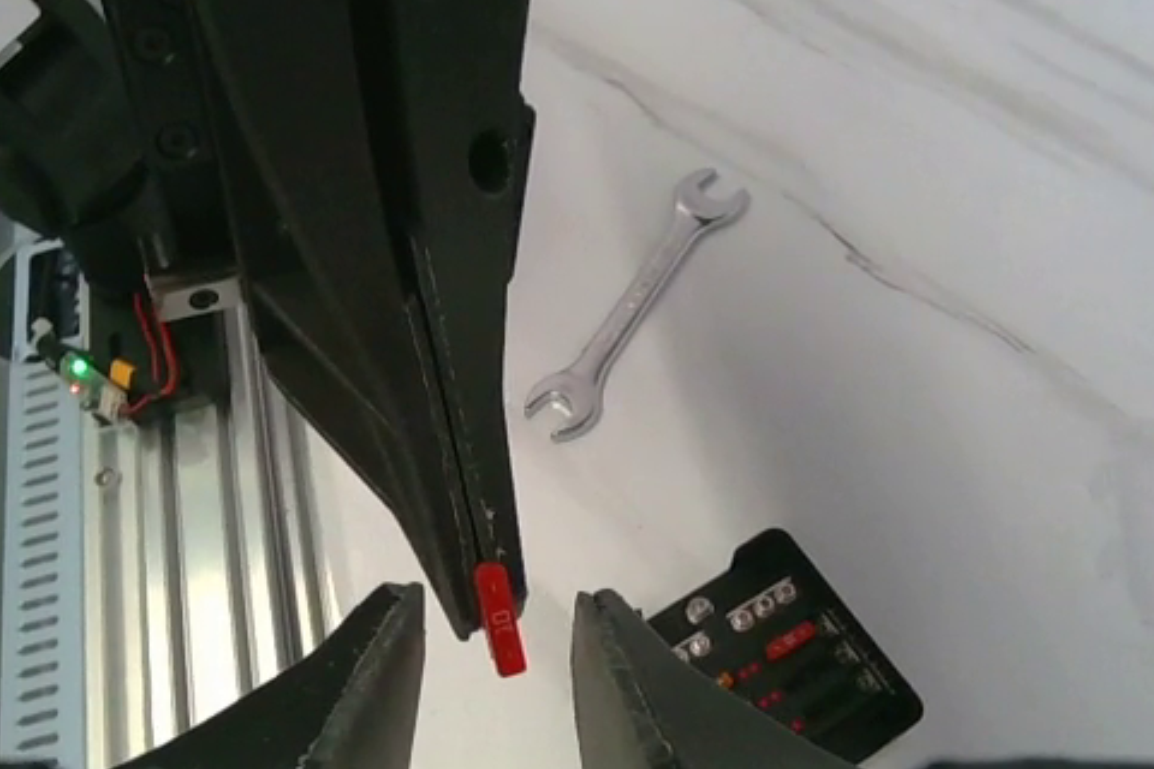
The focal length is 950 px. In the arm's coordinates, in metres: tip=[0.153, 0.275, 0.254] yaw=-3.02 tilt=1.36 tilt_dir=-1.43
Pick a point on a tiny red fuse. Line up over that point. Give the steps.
Tiny red fuse: pixel (494, 582)
Where the gripper would land: (495, 642)
Gap right in the image ≈ 0.000 m
Gap up in the image ≈ 0.010 m
Image right, in the arm's axes = (cos(yaw), sin(yaw)) = (cos(-3.02), sin(-3.02)) = (-0.993, -0.121)
Image up, in the arm's axes = (-sin(yaw), cos(yaw)) = (0.121, -0.993)
Move = gap right · image right + gap up · image up = 0.000 · (-0.993, -0.121) + 0.010 · (0.121, -0.993) = (0.001, -0.010) m
Goal = tip + move = (0.153, 0.275) + (0.001, -0.010) = (0.154, 0.265) m
Distance to move = √(0.001² + (-0.010)²) = 0.010 m
Lined up before the move (within 0.02 m)? 0.010 < 0.02, so yes
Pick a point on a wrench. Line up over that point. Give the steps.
Wrench: pixel (573, 390)
Where the gripper would land: (495, 642)
Gap right in the image ≈ 0.005 m
Gap up in the image ≈ 0.194 m
Image right, in the arm's axes = (cos(yaw), sin(yaw)) = (cos(-3.02), sin(-3.02)) = (-0.993, -0.121)
Image up, in the arm's axes = (-sin(yaw), cos(yaw)) = (0.121, -0.993)
Move = gap right · image right + gap up · image up = 0.005 · (-0.993, -0.121) + 0.194 · (0.121, -0.993) = (0.019, -0.193) m
Goal = tip + move = (0.153, 0.275) + (0.019, -0.193) = (0.172, 0.082) m
Distance to move = √(0.019² + (-0.193)²) = 0.194 m
Lined up before the move (within 0.02 m)? 0.194 ≥ 0.02, so no
